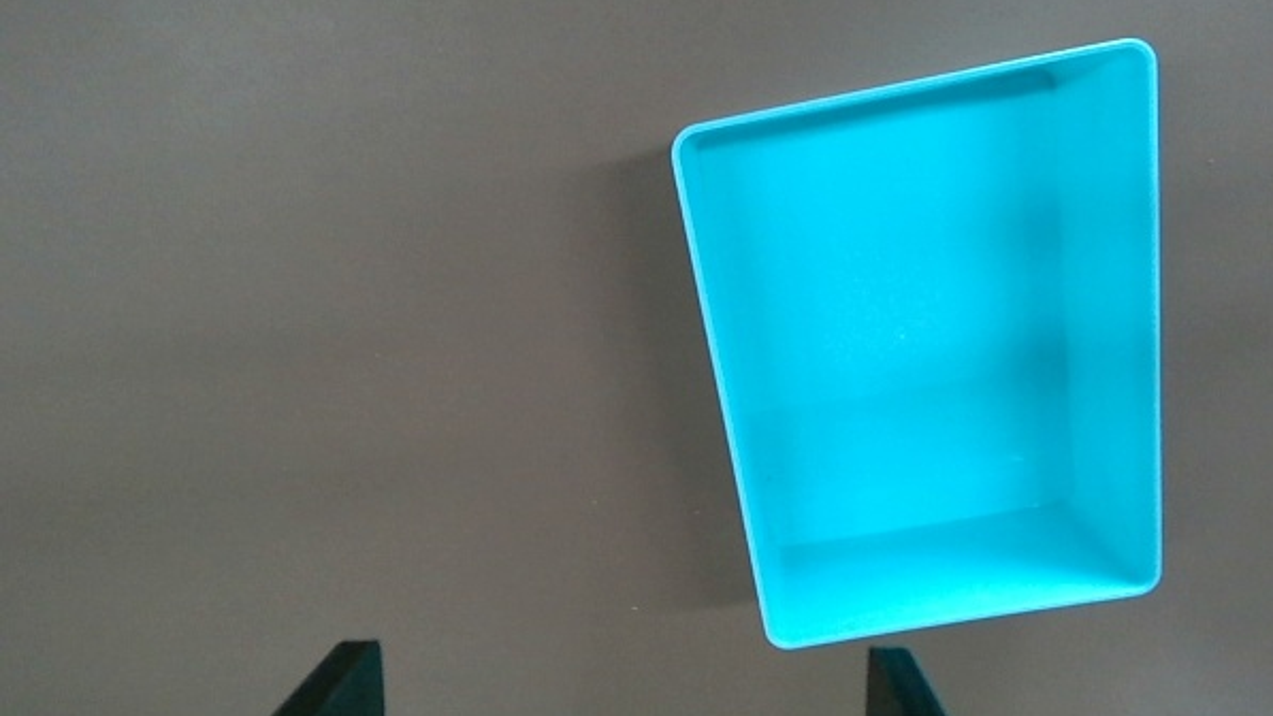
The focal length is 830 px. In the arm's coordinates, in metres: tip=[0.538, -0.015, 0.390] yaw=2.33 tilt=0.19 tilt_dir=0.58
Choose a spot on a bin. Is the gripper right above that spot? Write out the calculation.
Bin: pixel (941, 342)
Going straight down, the gripper lands at: (684, 275)
Offset right in the image ≈ 0.170 m
Offset up in the image ≈ -0.046 m
Image right, in the arm's axes = (cos(yaw), sin(yaw)) = (cos(2.33), sin(2.33)) = (-0.688, 0.725)
Image up, in the arm's axes = (-sin(yaw), cos(yaw)) = (-0.725, -0.688)
Move = offset right × image right + offset up × image up = 0.170 × (-0.688, 0.725) + (-0.046) × (-0.725, -0.688) = (-0.084, 0.155) m
Target = tip + move = (0.538, -0.015) + (-0.084, 0.155) = (0.454, 0.140) m
Length of the move = √((-0.084)² + 0.155²) = 0.176 m
Lined up (within 0.02 m)? 0.176 ≥ 0.02, so no
